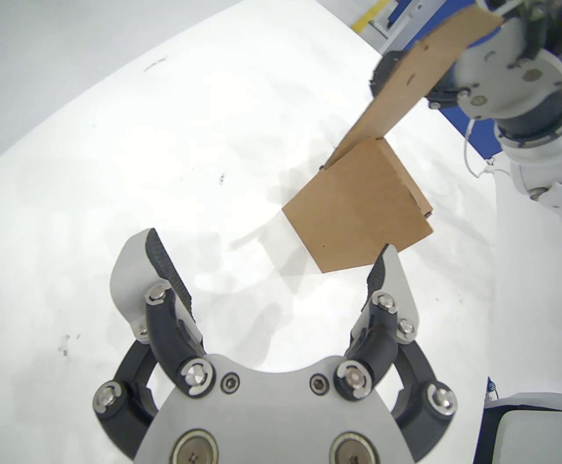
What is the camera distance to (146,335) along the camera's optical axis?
77 millimetres

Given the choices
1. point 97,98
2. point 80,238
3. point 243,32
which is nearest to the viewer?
point 80,238

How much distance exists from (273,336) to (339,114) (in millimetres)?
297

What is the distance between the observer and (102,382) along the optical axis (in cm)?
13.0

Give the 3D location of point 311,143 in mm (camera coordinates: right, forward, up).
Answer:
(47, 257, 116)

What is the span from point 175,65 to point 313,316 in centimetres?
29.8

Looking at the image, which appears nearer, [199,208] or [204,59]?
[199,208]

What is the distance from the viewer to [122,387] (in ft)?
0.218

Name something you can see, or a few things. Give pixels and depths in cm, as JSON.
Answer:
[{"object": "carton", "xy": [360, 220], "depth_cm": 16.1}]

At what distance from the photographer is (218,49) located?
9.62 inches

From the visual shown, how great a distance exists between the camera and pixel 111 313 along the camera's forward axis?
0.143 m

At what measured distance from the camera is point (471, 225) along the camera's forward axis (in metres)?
0.348

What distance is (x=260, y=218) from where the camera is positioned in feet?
0.677

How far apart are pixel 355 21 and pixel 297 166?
2.659 metres

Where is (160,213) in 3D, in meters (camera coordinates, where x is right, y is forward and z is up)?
(-0.094, 0.174, 0.020)

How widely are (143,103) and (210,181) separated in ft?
0.329

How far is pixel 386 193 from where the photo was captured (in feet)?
0.463

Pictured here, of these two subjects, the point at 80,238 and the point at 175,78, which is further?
the point at 175,78
